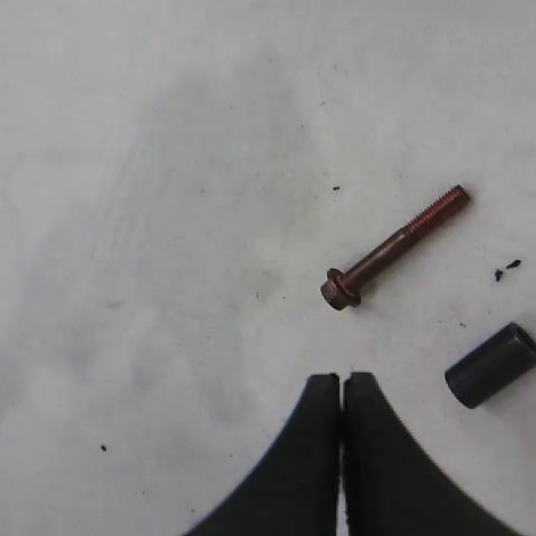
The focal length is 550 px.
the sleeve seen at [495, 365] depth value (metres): 0.197
